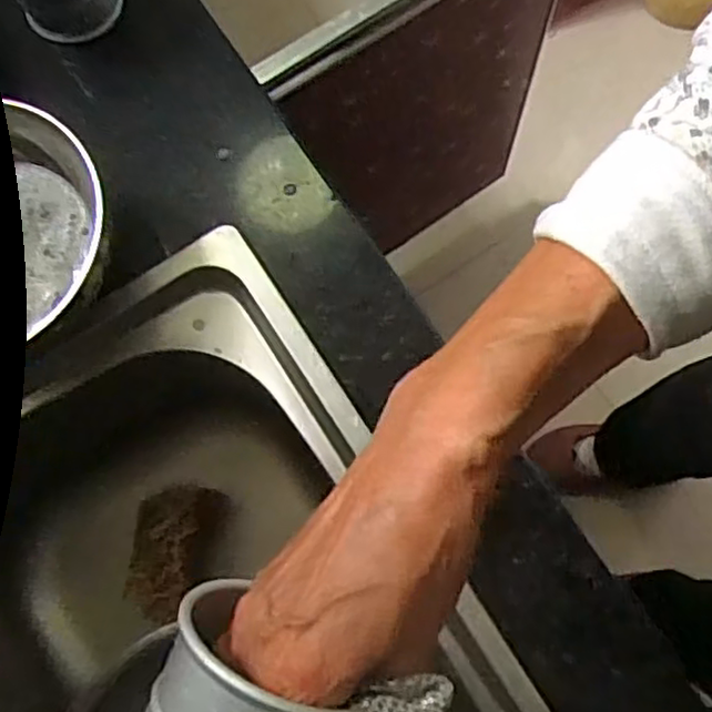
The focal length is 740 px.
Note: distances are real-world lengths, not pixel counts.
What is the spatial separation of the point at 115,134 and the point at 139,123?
0.019 metres

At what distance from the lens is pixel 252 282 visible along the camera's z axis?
508mm

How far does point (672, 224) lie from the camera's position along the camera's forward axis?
0.813ft

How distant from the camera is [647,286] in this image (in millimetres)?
249

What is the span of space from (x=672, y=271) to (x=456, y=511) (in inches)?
4.42

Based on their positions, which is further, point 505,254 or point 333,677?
point 505,254

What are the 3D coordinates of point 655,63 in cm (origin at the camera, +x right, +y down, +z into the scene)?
(61.2, -59.6, 143.7)

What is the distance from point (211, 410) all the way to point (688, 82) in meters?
0.501

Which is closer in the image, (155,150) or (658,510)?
(155,150)

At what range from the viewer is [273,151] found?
1.735 feet

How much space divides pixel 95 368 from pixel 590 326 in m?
0.375

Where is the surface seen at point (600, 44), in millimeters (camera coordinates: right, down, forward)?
(484, -616, 1398)

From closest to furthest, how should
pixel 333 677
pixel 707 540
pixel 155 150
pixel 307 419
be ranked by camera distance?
pixel 333 677, pixel 307 419, pixel 155 150, pixel 707 540

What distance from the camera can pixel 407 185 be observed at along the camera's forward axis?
1.004m

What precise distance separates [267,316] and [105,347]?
115 mm

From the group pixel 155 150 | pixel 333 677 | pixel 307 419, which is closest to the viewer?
pixel 333 677

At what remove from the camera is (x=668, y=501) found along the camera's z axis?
1230 millimetres

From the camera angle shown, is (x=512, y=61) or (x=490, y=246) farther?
(x=490, y=246)

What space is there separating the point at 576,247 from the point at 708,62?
89 mm

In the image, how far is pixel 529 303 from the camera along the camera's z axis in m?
0.250

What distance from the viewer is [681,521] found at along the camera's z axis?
1.228 meters

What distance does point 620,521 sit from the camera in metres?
1.246

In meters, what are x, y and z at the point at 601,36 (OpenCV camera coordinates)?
(0.485, -0.632, 1.394)
